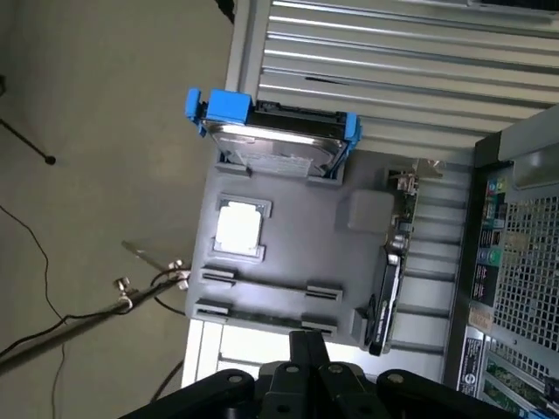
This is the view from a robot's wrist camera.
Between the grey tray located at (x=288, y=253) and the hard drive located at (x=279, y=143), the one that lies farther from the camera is the grey tray.
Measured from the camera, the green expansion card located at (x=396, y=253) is 29.3 cm away.
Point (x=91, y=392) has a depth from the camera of 120.5 cm.
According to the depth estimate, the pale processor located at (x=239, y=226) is 35.5 cm from the camera.
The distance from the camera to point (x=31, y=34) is 130.4 cm.
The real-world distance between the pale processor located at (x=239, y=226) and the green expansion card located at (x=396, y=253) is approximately 15.5 cm.
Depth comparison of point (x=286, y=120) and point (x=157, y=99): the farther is point (x=157, y=99).
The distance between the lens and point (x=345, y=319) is 35.9 cm.
